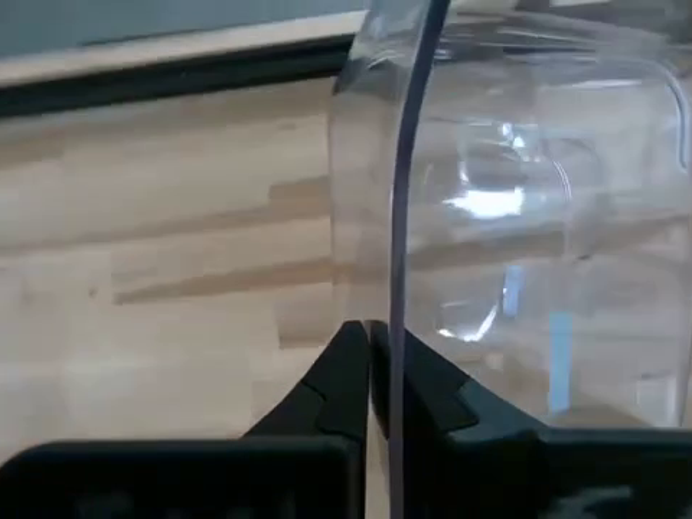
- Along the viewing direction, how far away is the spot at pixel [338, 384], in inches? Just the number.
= 2.9
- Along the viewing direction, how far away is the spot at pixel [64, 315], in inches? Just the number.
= 12.8
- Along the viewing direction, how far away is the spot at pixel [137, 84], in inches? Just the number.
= 13.0
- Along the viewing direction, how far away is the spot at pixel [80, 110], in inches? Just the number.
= 13.0
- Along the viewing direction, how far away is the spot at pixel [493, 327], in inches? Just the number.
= 12.5
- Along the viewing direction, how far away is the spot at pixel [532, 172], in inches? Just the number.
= 12.6
